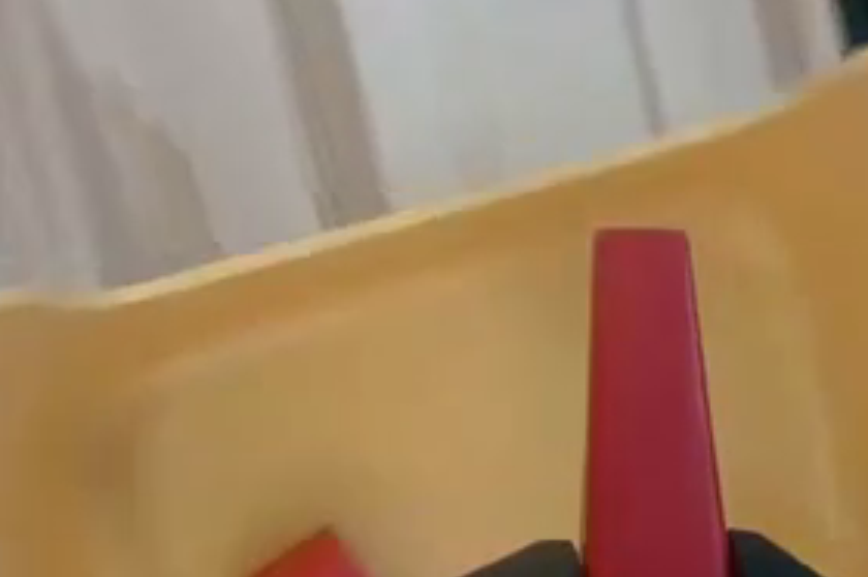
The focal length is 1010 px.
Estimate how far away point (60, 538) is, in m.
0.21
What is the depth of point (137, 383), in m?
0.22
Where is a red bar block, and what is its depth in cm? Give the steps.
Position in the image: (652, 466)
Edge pixels: (585, 495), (721, 497)
Span in pixels = sqrt((721 - 585)^2 + (497 - 495)^2) = 136 px
True span: about 1.4 cm
Distance = focal length * true span / span in pixels = 1010 * 1.4 / 136 = 10.4 cm
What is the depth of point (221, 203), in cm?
22.3
